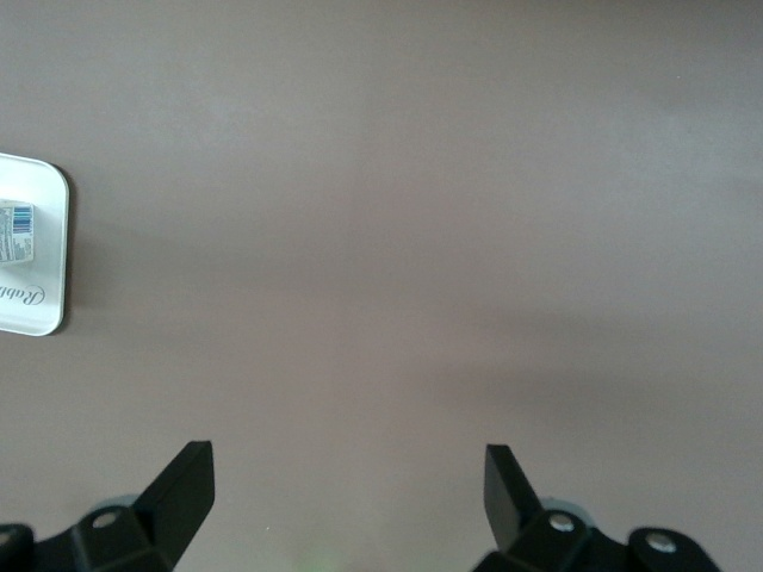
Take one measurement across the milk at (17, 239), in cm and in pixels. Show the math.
Physical size ~ 7.2 cm
Edges: (17, 201), (17, 262)
Size in pixels = 262 - 201 = 61 px
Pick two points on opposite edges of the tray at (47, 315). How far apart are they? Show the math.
Physical size ~ 21.8 cm
Edges: (34, 160), (34, 335)
Size in pixels = 335 - 160 = 175 px
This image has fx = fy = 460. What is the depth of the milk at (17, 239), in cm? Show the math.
Depth = focal length * physical size / size in pixels = 460 * 7.2 / 61 = 54.3 cm
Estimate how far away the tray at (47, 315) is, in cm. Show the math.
Depth = focal length * physical size / size in pixels = 460 * 21.8 / 175 = 57.3 cm
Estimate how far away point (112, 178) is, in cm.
55.2
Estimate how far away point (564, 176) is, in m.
0.546
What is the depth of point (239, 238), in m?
0.565
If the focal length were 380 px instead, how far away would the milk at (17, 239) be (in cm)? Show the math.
Depth = focal length * physical size / size in pixels = 380 * 7.2 / 61 = 44.9 cm
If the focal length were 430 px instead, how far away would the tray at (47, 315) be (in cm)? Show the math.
Depth = focal length * physical size / size in pixels = 430 * 21.8 / 175 = 53.6 cm
